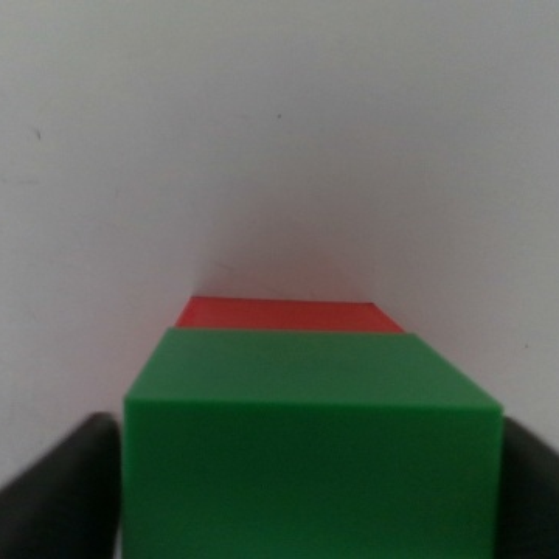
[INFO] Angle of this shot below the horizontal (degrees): 84
